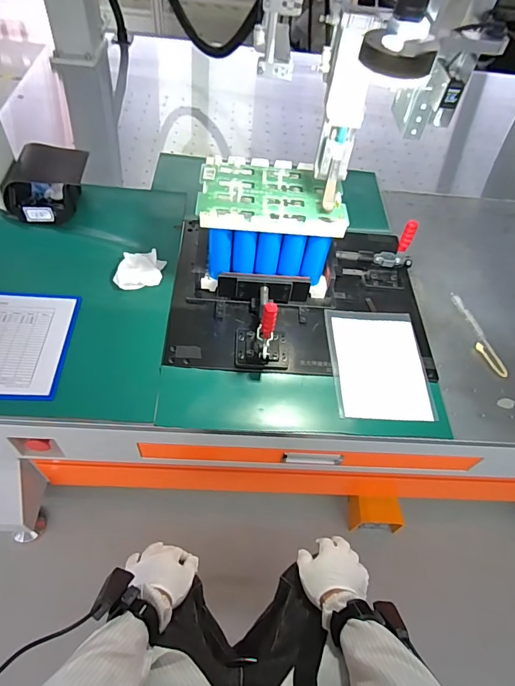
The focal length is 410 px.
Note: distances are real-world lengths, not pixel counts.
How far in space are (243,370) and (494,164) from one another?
153.0 cm

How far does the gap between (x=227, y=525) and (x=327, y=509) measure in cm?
32.6

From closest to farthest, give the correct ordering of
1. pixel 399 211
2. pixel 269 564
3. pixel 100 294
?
pixel 100 294 < pixel 399 211 < pixel 269 564

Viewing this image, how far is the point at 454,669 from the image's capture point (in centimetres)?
152.8

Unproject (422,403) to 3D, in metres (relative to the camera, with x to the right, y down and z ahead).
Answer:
(0.274, 0.104, 0.690)

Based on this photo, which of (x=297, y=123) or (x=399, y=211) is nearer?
(x=399, y=211)

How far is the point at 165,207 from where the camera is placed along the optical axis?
95.9 cm

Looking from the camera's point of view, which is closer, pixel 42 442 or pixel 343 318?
pixel 42 442

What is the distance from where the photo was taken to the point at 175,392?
676mm

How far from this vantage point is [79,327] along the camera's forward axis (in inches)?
28.52

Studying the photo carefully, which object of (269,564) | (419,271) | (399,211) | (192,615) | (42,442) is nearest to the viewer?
(192,615)

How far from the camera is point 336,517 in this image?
50.67 inches

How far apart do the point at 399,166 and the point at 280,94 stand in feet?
1.43

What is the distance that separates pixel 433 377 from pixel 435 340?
90 millimetres

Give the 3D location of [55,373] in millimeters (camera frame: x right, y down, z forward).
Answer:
(-327, 52, 660)

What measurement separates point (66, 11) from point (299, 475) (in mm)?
1542

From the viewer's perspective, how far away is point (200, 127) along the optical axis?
4.010 feet

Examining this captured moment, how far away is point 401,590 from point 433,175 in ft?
5.31

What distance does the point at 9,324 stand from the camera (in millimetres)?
711

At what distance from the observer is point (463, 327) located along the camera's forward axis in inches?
31.51

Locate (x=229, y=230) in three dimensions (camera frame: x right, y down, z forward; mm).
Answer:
(-46, -179, 702)

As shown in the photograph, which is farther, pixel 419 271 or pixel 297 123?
pixel 297 123

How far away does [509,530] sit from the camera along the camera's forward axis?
1.45 metres
